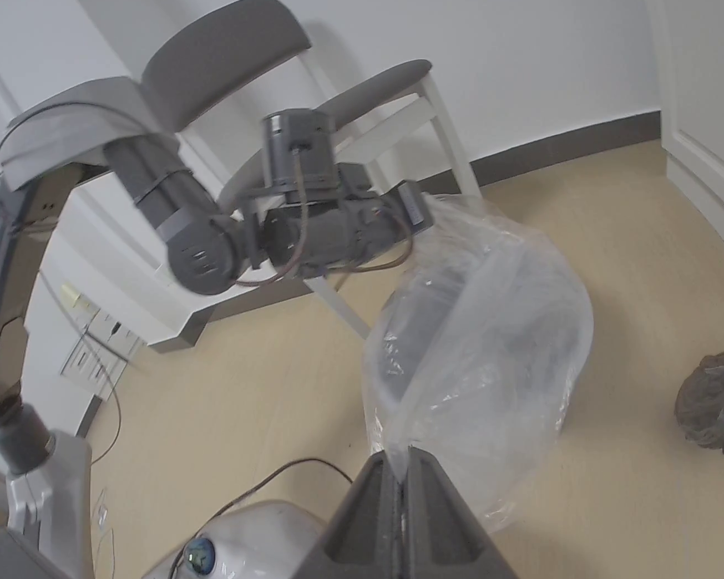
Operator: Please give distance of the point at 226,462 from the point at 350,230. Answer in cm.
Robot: 76.0
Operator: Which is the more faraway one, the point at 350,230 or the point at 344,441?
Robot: point at 344,441
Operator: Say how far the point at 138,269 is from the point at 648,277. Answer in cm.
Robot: 168.2
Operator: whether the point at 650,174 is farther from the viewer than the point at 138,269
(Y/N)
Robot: N
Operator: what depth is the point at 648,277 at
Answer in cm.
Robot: 37.2
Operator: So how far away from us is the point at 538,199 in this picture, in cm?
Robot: 66.7
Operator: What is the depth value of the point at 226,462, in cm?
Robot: 67.1
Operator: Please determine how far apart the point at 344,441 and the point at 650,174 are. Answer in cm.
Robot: 98.2
